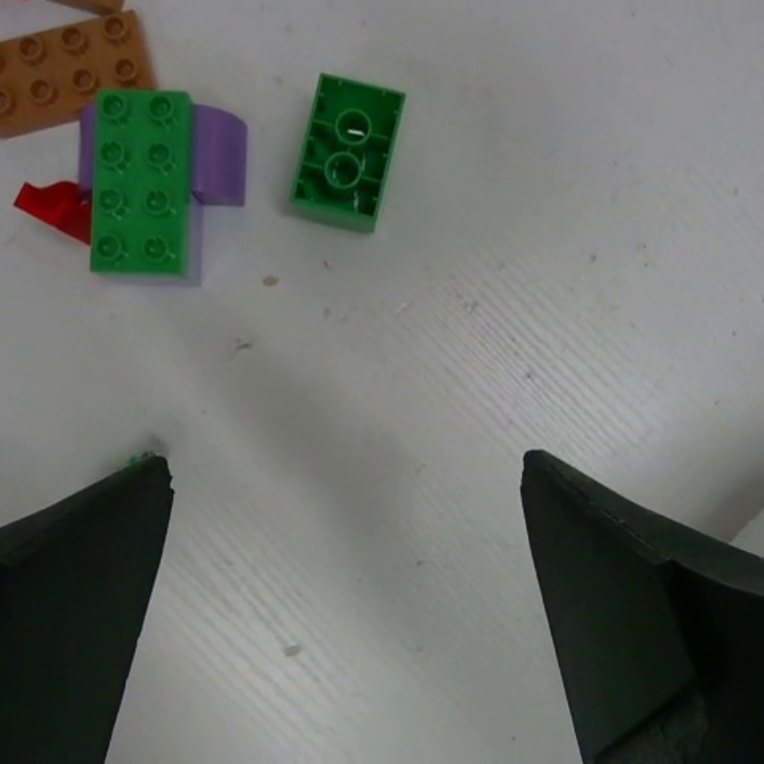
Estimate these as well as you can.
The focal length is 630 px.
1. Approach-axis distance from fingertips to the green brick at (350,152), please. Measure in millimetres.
That'd be 129 mm.
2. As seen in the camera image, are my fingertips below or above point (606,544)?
In the camera image, the fingertips are above point (606,544).
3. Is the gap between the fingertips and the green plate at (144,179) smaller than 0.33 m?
Yes
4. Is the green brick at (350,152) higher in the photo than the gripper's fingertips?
Yes.
